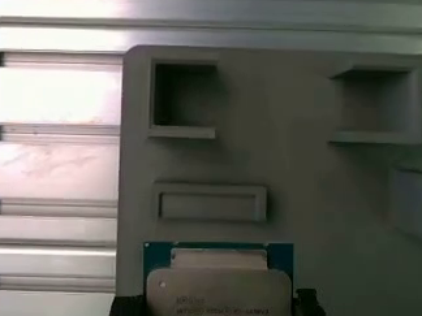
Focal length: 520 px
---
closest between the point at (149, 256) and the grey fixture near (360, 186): point at (149, 256)
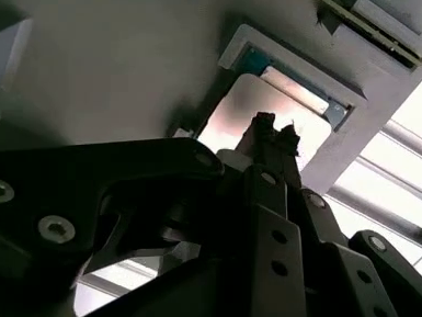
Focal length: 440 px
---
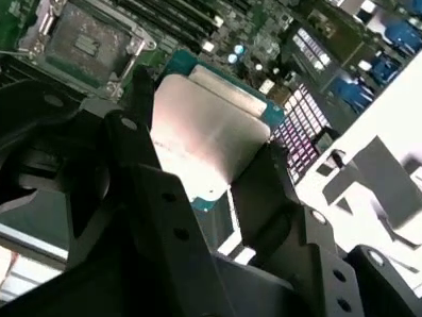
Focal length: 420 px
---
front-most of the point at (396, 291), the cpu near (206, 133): point at (396, 291)
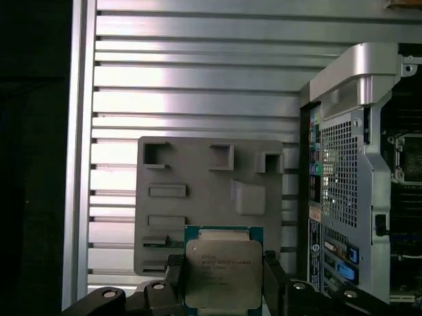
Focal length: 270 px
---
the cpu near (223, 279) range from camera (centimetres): 15
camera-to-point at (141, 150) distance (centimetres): 37
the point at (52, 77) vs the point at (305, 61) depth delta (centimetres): 82
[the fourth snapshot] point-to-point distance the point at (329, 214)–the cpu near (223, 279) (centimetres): 23
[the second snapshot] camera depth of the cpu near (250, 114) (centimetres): 17
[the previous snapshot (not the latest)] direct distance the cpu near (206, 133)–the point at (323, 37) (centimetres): 19
